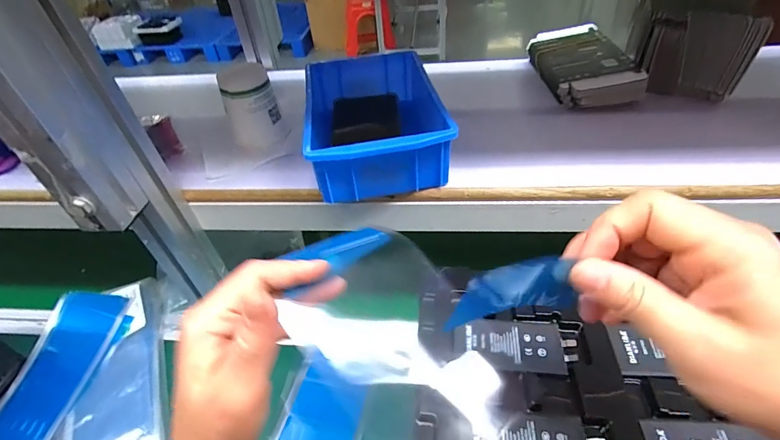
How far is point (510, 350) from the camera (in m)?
0.311
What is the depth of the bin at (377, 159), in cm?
41.5
